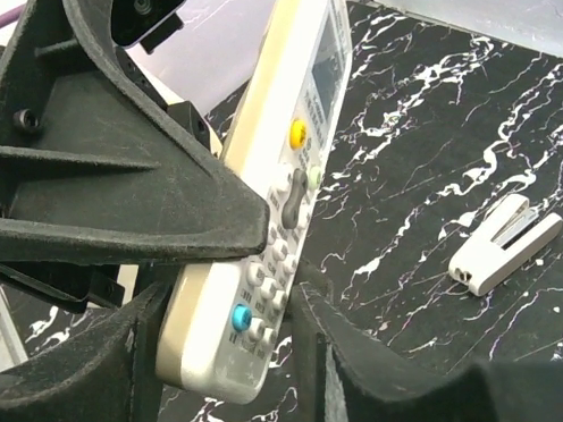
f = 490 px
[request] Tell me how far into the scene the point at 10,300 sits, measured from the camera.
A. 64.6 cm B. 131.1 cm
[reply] A.
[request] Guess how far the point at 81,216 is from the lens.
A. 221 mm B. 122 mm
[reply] B.
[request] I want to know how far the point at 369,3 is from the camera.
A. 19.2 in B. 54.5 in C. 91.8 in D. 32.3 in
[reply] D.
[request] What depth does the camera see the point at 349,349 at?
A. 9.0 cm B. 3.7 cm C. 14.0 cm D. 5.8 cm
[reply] A.
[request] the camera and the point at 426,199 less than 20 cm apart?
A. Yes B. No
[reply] B.
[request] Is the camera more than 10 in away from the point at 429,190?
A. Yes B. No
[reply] A.
